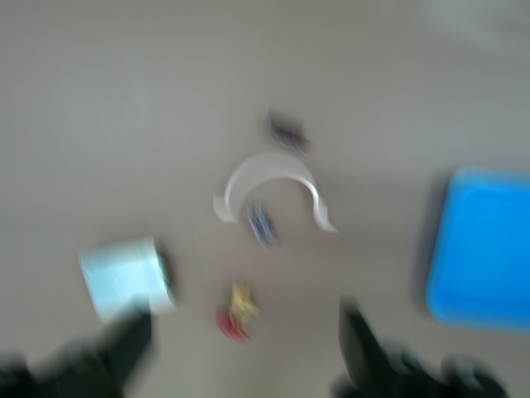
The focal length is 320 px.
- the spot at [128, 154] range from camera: 55 cm
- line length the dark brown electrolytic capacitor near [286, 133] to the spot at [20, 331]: 60 cm
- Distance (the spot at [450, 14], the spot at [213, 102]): 43 cm
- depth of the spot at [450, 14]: 54 cm
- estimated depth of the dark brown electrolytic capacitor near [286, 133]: 53 cm
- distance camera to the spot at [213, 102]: 54 cm
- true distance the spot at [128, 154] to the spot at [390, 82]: 47 cm
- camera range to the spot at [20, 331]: 58 cm
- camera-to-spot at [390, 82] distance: 55 cm
